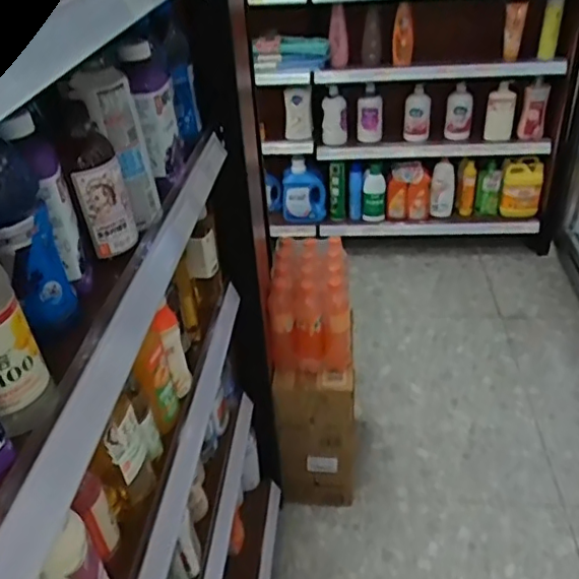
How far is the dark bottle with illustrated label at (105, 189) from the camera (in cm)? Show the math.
Edges: (70, 99), (122, 254)
True span ≈ 17.1 cm
Apparent span = √((122 - 70)² + (254 - 99)²) = 163 px
Focal length ≈ 600 px
Distance from the camera = focal length · true span / apparent span = 600 · 17.1 / 163 = 62.9 cm
